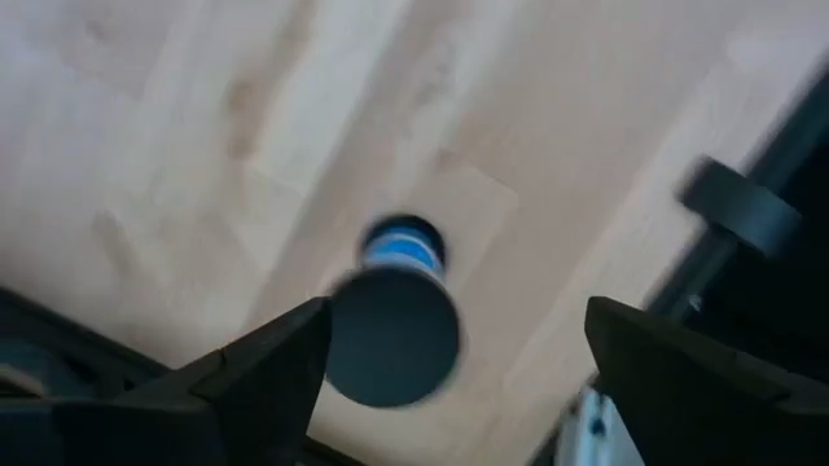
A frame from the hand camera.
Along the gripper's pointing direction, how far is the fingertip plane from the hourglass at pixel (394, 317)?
0.008 meters
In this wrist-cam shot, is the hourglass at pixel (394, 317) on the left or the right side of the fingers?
Left
